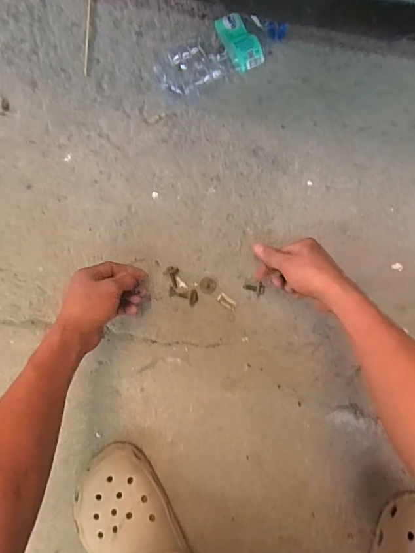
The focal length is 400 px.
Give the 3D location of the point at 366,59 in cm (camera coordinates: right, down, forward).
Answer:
(25.4, -34.7, 63.9)

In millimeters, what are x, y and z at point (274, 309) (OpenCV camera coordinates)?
(98, 48, 584)

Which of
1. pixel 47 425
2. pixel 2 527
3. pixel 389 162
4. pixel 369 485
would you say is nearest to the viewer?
pixel 2 527

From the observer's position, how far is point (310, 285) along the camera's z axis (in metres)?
0.470

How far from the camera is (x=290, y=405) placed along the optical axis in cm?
56.4

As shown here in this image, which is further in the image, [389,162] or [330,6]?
[389,162]

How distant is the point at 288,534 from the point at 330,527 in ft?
0.183

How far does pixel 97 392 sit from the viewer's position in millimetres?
566

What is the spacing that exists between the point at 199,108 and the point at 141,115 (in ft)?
0.301

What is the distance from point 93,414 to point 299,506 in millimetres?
308

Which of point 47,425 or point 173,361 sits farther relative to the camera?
point 173,361

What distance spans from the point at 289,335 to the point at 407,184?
0.295m

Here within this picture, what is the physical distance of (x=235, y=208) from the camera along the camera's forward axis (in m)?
0.604

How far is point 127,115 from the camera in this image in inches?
24.55

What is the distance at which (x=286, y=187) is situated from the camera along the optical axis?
611 mm

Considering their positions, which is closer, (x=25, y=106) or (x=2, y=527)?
(x=2, y=527)

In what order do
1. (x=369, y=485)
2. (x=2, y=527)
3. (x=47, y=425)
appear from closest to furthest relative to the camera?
(x=2, y=527) < (x=47, y=425) < (x=369, y=485)

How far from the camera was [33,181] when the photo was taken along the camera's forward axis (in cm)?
61.3

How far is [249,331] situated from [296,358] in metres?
0.077

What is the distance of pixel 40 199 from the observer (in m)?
0.610

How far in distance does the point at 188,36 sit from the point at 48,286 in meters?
0.453

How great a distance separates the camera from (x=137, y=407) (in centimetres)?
56.2

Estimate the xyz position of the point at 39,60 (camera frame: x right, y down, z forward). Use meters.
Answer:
(-0.270, -0.349, 0.644)
